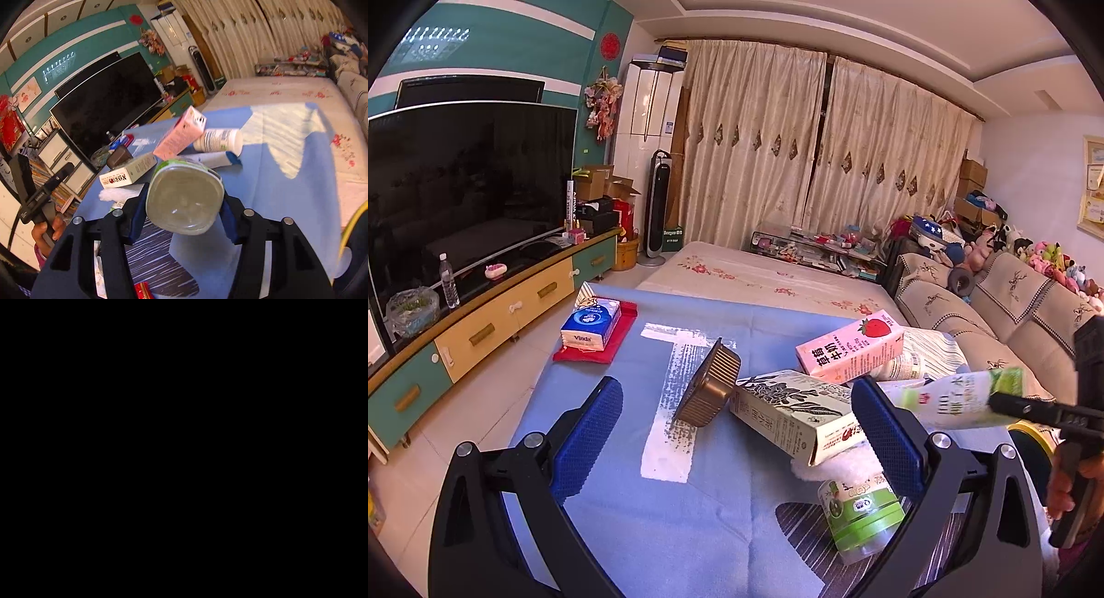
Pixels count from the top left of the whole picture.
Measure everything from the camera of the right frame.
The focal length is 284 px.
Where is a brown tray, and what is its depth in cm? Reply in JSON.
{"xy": [711, 392], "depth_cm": 20.4}
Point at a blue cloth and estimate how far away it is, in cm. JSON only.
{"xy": [690, 515], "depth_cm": 15.8}
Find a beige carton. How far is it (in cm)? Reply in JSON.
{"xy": [795, 413], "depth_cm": 17.6}
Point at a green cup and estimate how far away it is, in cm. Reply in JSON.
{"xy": [863, 520], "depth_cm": 12.9}
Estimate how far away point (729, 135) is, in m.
2.347
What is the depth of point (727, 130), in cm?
232.9
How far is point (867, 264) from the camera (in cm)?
237.4
